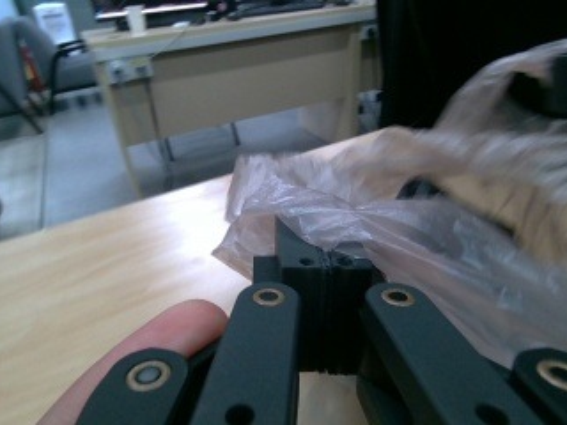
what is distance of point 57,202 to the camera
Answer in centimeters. That's 187.9 cm.
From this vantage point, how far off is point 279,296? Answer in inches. I'd estimate 2.9 in.
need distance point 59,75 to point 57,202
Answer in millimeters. Looks like 1982 mm.
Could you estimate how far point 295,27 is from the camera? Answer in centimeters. Its depth is about 168.3 cm.
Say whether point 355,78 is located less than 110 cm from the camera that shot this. no
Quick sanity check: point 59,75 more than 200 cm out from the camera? yes
